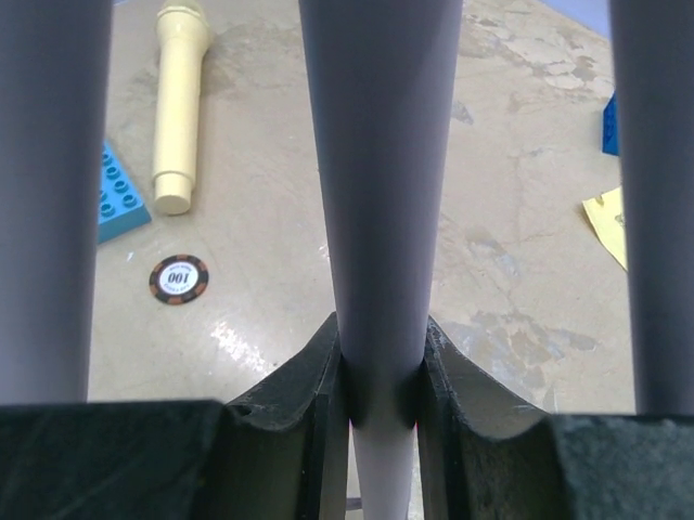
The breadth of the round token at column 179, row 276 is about 38 mm.
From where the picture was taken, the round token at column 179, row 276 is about 332 mm away.
